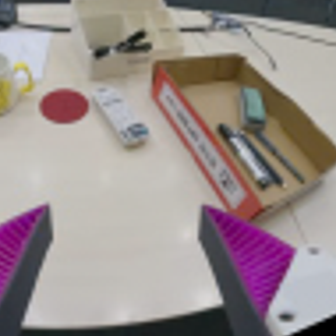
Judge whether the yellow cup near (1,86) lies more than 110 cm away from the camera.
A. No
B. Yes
A.
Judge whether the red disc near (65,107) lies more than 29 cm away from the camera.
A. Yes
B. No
A.
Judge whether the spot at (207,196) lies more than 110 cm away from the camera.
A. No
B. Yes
A.
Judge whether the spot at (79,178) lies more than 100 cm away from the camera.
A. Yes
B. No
B.
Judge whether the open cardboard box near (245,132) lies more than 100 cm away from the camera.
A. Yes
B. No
B.
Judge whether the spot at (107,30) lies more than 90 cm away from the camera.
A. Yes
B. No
B.
